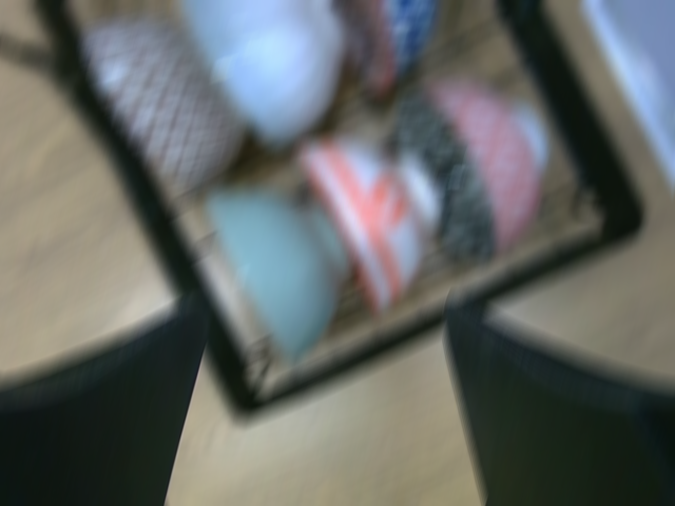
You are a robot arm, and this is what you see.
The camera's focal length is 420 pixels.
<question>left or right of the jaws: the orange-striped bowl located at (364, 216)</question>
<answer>right</answer>
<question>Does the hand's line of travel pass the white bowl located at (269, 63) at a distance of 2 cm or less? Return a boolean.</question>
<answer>False</answer>
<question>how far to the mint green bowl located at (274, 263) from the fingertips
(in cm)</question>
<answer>7.3</answer>
